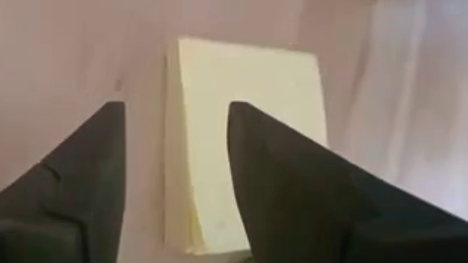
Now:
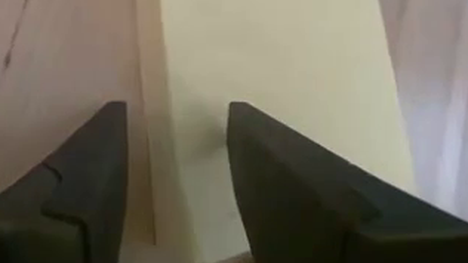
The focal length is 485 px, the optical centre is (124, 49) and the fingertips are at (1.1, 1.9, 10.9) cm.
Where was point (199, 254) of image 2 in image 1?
[202, 246]
